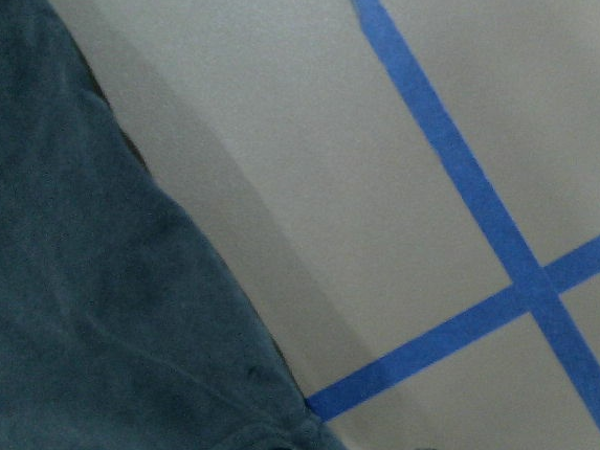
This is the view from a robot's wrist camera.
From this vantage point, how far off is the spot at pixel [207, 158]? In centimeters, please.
Close to 16.5 cm.
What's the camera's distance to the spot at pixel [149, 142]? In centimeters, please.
Depth: 16.7 cm.
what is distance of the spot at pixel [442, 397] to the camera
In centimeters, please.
Around 15.6 cm.
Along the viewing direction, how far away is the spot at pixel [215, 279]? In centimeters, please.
Estimated at 16.3 cm.
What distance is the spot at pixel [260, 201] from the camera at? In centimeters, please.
About 16.3 cm.
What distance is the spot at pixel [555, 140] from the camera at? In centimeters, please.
It's about 15.0 cm away.
